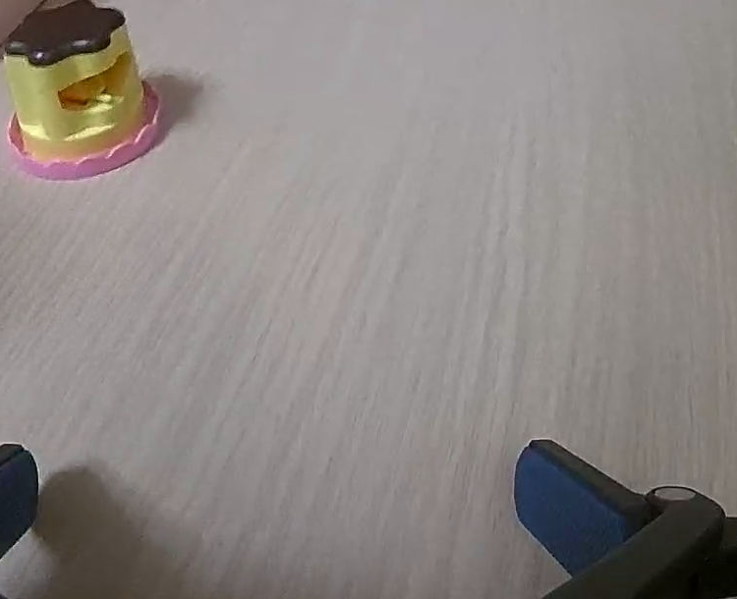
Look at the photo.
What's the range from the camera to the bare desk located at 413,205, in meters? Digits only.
0.217
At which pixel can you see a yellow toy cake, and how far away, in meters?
81,92, 0.211 meters
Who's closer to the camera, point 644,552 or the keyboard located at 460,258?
No keyboard in view.
